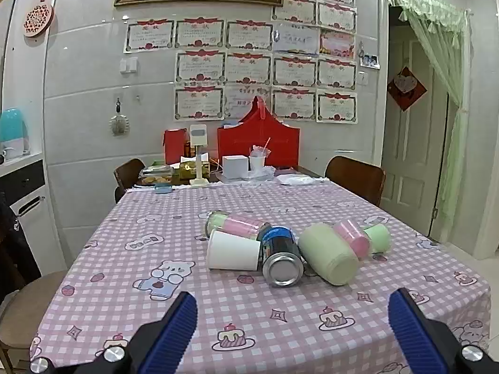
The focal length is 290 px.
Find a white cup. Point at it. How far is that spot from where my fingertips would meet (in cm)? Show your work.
Where the fingertips would meet: pixel (290, 292), depth ≈ 13.1 cm
White cup: pixel (230, 251), depth ≈ 48.0 cm
Ahead = object depth - fingertip depth = 48.0 - 13.1 = 34.9 cm
Right of the fingertips ≈ -10.2 cm
Down from the fingertips ≈ 2.3 cm
Distance = √(ahead² + right² + down²) = √(34.9² + (-10.2)² + 2.3²) = 36.4 cm
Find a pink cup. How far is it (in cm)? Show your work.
Pixel: (353, 230)
Edges: (340, 221), (368, 253)
Apparent size = √((368 - 340)² + (253 - 221)²) = 43 px
Real size ≈ 8.7 cm
Distance = focal length · real size / apparent size = 290 · 8.7 / 43 = 58.7 cm
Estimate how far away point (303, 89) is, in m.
1.590
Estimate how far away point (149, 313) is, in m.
0.371
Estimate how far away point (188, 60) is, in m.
1.334
